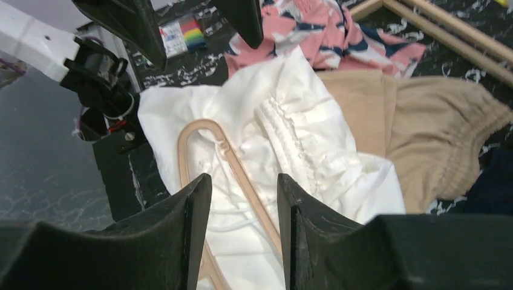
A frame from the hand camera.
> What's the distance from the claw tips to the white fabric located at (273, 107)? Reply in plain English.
From the fingertips, the distance to the white fabric comes to 24.9 cm.
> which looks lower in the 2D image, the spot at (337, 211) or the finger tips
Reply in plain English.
The spot at (337, 211) is lower in the 2D image.
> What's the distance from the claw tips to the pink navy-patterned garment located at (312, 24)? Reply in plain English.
From the fingertips, the distance to the pink navy-patterned garment comes to 41.7 cm.
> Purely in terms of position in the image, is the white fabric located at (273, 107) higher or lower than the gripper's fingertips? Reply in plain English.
In the image, the white fabric located at (273, 107) appears higher than the gripper's fingertips.
